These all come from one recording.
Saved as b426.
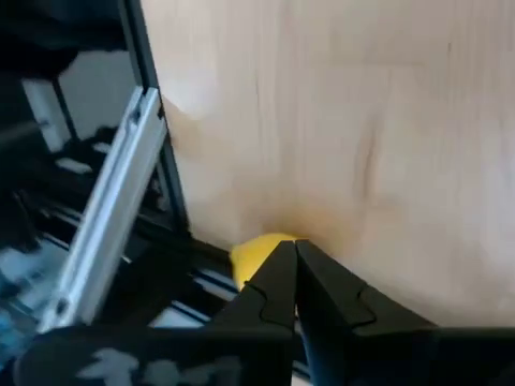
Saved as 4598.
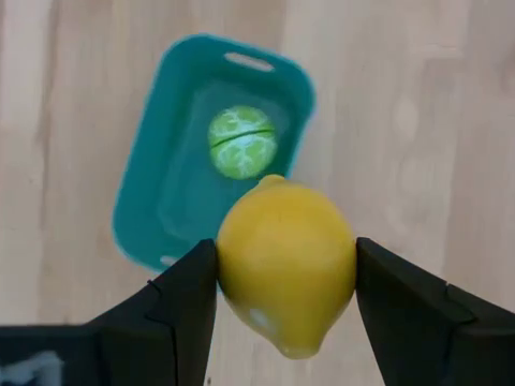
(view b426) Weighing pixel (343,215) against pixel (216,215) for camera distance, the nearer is pixel (343,215).
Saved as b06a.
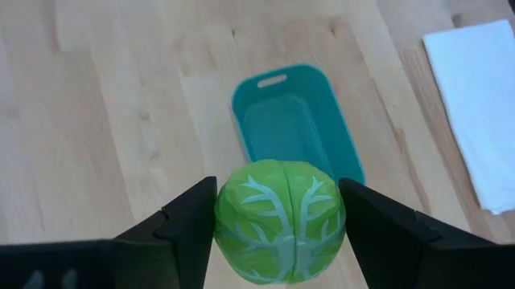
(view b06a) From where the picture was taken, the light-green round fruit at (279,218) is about 0.084 m away.
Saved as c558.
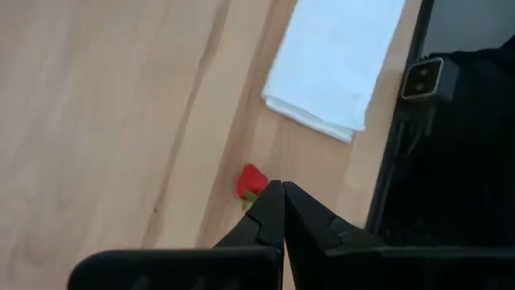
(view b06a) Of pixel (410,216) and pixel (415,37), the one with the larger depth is pixel (415,37).
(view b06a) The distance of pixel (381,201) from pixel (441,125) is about 0.314 m.
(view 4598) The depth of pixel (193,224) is 0.281 m.
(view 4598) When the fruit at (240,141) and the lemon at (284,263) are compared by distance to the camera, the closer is the lemon.
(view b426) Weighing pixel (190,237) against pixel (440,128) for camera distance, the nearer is pixel (440,128).
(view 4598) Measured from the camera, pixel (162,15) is 0.281 m away.
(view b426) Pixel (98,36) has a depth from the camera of 0.216 m.
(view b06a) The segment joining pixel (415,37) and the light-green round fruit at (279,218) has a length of 0.368 m.
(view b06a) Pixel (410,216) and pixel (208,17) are 0.334 m apart.
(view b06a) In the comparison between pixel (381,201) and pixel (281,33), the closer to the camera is pixel (381,201).
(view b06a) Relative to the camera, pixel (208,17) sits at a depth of 0.329 m.
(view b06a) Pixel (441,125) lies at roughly 0.327 m from the camera.
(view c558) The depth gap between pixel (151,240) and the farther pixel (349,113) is 0.048 m.
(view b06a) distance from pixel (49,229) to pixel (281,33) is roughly 0.353 m
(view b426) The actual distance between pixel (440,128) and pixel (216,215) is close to 0.146 m.
